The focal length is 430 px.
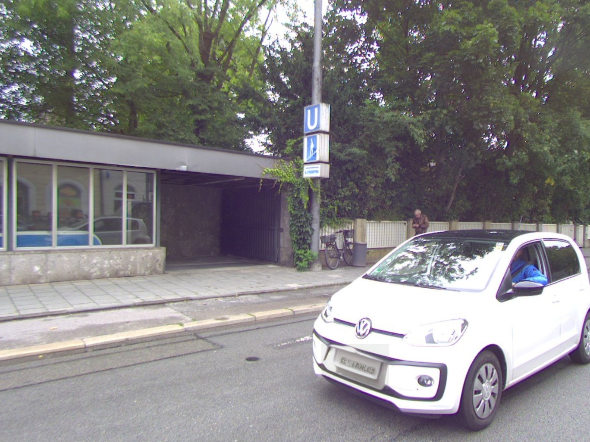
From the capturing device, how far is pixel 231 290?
8739mm

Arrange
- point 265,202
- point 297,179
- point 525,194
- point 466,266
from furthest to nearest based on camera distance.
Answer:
point 525,194 → point 265,202 → point 297,179 → point 466,266

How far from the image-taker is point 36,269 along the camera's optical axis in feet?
29.1

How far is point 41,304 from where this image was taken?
7.08 m

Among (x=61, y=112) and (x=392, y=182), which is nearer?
(x=61, y=112)

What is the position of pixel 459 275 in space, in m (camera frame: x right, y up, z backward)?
(1.97, -0.62, -5.00)

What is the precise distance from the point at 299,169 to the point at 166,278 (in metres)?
4.61

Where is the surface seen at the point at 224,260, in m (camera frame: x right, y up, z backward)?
(-2.19, -1.19, -13.50)

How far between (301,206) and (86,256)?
5491 millimetres

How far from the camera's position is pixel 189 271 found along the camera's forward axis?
1078 cm

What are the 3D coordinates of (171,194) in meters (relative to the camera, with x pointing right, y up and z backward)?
(-4.12, 0.87, -14.61)

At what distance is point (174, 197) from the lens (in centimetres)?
1466

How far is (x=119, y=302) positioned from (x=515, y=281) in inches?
242

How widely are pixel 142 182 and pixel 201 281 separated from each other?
18.5ft

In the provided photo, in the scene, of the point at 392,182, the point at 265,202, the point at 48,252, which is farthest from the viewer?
the point at 392,182

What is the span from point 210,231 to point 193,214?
2.78 ft

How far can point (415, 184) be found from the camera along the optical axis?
594 inches

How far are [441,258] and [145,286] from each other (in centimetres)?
613

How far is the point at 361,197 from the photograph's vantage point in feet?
46.2

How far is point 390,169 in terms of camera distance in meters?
12.6

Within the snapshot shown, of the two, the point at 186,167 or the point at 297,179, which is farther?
the point at 297,179

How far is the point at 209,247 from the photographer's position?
15459 millimetres

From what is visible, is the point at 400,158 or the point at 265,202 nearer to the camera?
the point at 265,202
